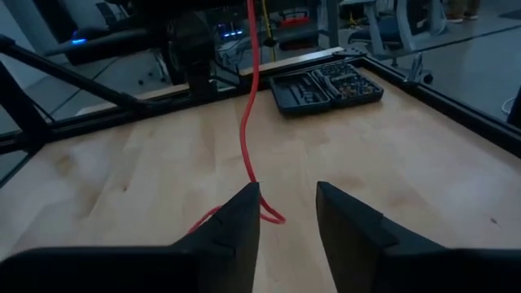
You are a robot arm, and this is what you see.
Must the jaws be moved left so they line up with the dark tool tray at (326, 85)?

no

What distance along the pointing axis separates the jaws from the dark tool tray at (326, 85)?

Still 40.3 centimeters.

